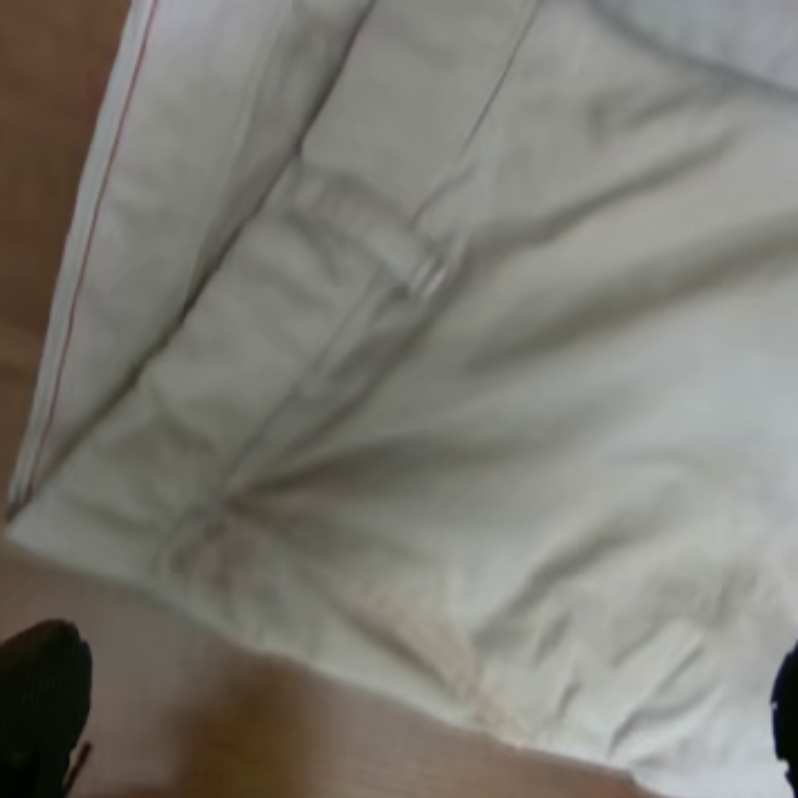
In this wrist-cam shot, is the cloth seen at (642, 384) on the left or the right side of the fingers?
right
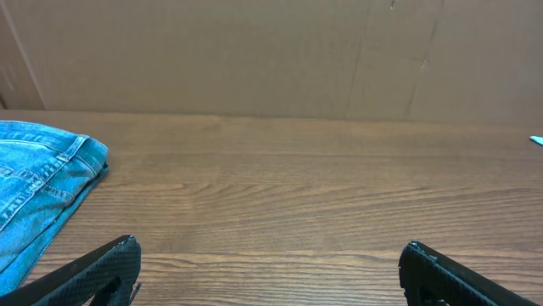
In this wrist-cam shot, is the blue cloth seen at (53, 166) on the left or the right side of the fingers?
left
